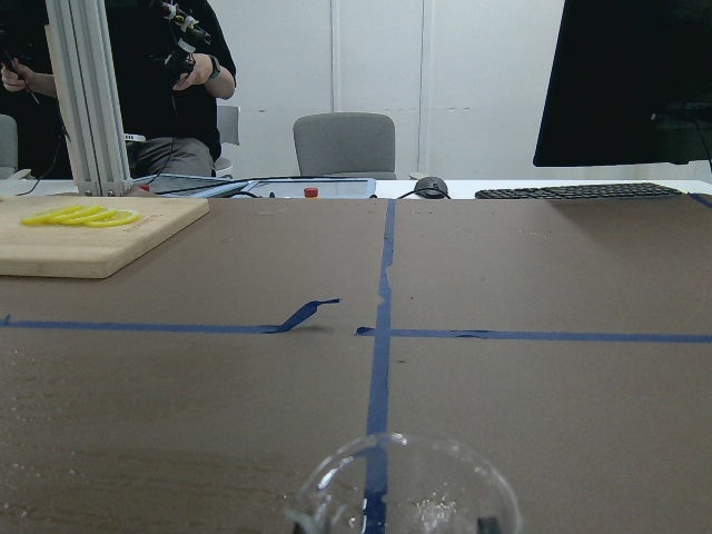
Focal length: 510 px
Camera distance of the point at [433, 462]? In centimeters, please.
Approximately 22.7cm.
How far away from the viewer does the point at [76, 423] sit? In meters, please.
Its depth is about 0.257m.
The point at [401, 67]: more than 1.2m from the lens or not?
Yes.
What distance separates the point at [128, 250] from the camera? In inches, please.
I'd estimate 18.6in.
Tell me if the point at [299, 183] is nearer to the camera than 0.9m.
No.
